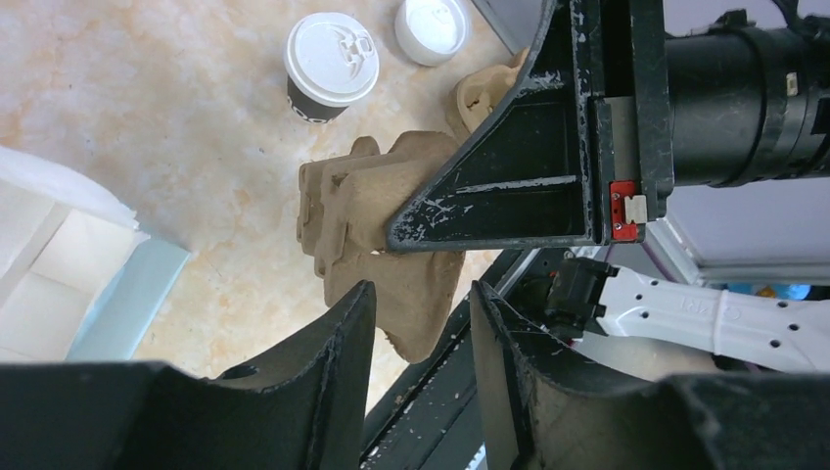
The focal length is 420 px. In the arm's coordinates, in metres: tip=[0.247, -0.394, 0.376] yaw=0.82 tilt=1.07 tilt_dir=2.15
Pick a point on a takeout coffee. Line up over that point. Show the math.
Takeout coffee: pixel (331, 64)
Going straight down, the gripper lands at: (390, 291)
Error right in the picture ≈ 0.010 m (measured in the arm's xy plane; from this camera angle, the point appears left of the landing spot)
Error up in the picture ≈ 0.214 m
Picture right, in the arm's axes = (cos(yaw), sin(yaw)) = (cos(0.82), sin(0.82)) = (0.682, 0.731)
Picture up, in the arm's axes = (-sin(yaw), cos(yaw)) = (-0.731, 0.682)
Move = error right · picture right + error up · picture up = 0.010 · (0.682, 0.731) + 0.214 · (-0.731, 0.682) = (-0.150, 0.153) m
New position = tip + move = (0.247, -0.394) + (-0.150, 0.153) = (0.097, -0.241) m
Distance to move = √((-0.150)² + 0.153²) = 0.214 m
Already lined up (within 0.02 m)? 0.214 ≥ 0.02, so no
